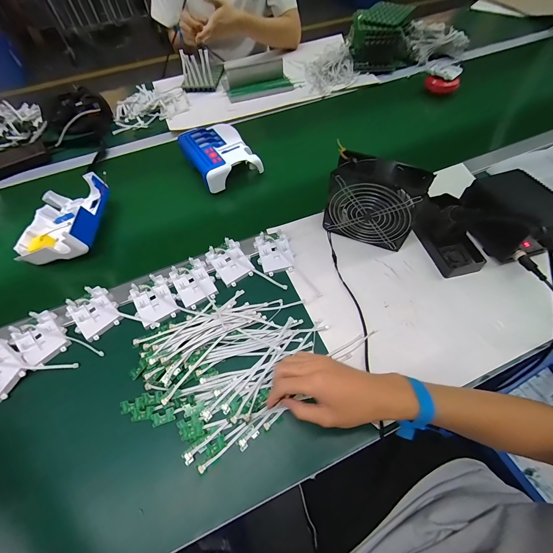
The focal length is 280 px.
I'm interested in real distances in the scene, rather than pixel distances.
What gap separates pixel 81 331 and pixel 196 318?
18.5 cm

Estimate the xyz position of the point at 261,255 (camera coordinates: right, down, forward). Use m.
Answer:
(-0.026, -0.039, 0.522)

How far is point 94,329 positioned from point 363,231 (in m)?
0.49

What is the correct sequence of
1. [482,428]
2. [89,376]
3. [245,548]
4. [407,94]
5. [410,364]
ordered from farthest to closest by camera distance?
1. [407,94]
2. [245,548]
3. [89,376]
4. [410,364]
5. [482,428]

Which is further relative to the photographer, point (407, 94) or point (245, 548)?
point (407, 94)

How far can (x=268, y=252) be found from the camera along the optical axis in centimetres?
52.5

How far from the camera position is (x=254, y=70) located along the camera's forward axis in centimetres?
83.7

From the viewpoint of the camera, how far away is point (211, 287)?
496 millimetres

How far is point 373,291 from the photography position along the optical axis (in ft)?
1.59

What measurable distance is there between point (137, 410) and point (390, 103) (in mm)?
1568

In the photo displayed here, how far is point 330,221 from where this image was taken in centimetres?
52.7

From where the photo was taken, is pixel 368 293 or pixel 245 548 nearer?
pixel 368 293

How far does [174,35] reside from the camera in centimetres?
91.3

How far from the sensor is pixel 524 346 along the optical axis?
0.42 meters

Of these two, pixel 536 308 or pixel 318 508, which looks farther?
pixel 318 508

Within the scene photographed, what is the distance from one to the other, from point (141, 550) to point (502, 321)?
2.364 ft

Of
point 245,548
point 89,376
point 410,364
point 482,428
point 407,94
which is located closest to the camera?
point 482,428

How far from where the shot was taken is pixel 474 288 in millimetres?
469

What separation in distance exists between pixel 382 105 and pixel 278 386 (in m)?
1.53

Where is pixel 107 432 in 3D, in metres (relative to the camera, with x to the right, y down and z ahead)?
(-0.333, 0.308, 0.567)

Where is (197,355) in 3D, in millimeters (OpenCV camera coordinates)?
(-119, 120, 432)

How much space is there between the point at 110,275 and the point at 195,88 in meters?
0.61

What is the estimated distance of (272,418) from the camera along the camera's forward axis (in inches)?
15.45
